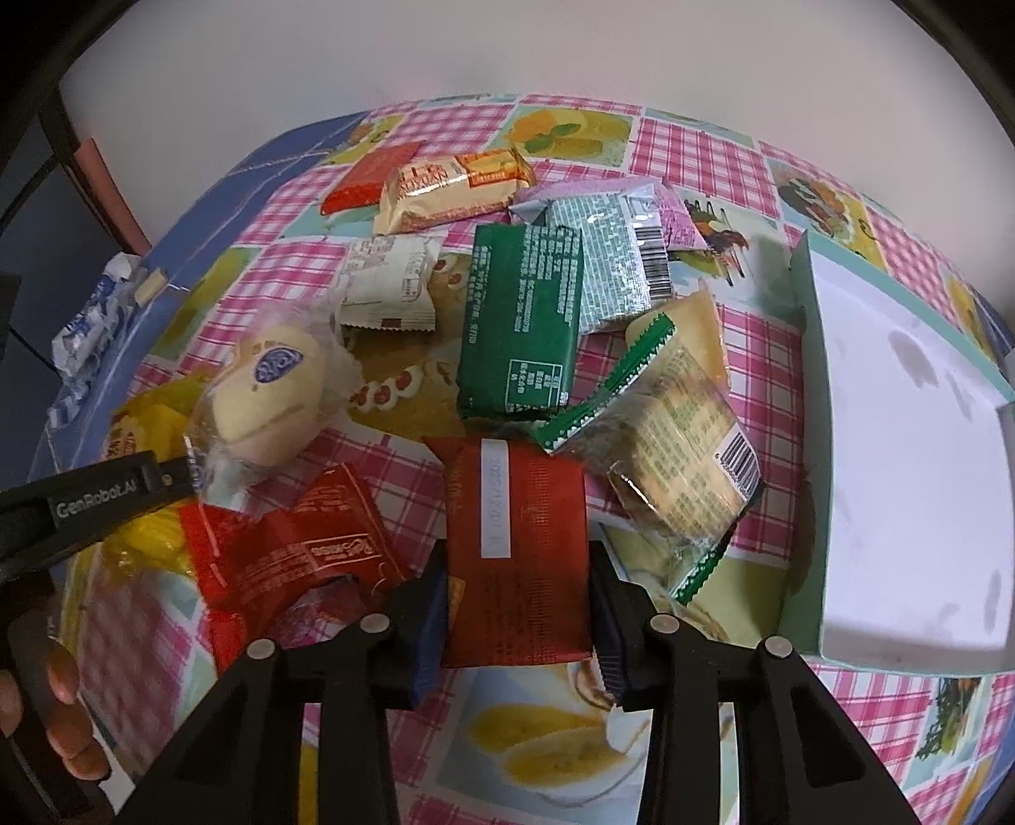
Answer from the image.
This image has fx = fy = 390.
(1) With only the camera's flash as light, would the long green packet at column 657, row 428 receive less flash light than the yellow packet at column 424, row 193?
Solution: No
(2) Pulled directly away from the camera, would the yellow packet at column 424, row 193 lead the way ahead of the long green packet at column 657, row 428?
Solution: Yes
